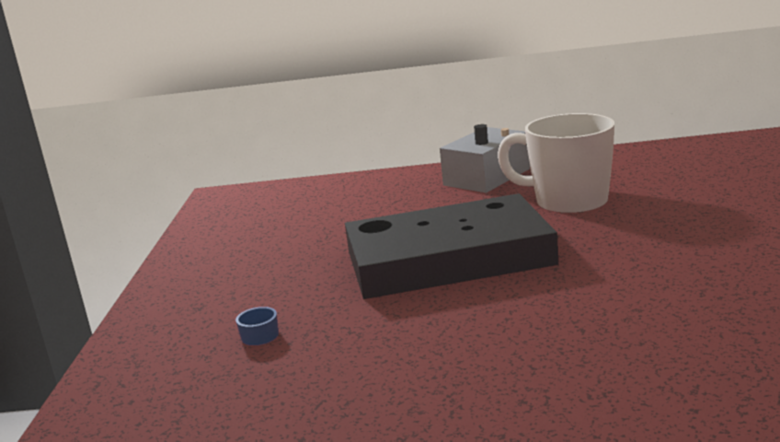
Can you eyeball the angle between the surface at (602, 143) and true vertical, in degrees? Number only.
4
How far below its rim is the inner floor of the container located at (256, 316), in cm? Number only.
1.2
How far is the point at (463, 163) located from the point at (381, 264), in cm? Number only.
24.4
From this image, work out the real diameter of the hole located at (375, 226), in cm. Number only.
3.0
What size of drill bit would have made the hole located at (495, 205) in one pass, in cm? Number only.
1.6
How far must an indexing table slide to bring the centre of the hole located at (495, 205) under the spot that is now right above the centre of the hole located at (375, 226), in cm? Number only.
10.8
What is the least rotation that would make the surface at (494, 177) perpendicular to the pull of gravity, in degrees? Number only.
90
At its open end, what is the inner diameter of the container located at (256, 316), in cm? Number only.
2.7
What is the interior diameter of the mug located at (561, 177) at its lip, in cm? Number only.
7.7
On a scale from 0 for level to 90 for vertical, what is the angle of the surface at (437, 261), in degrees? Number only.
90
